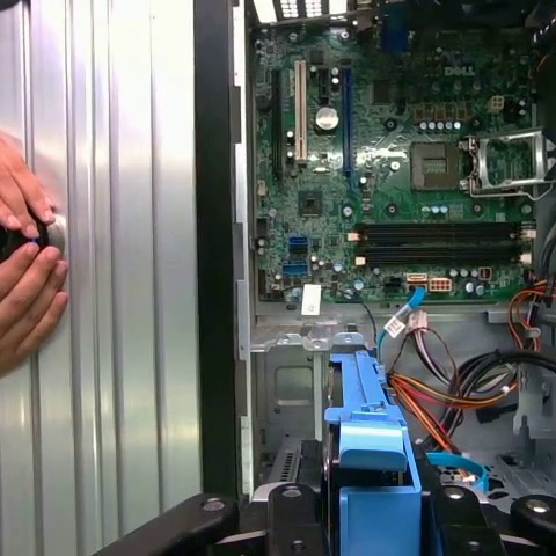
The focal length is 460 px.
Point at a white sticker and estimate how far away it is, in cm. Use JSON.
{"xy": [312, 290], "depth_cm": 34.8}
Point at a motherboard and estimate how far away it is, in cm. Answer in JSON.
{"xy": [368, 213], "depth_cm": 40.0}
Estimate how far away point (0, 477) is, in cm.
42.5
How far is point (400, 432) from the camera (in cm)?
12.7
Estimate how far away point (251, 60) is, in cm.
39.8
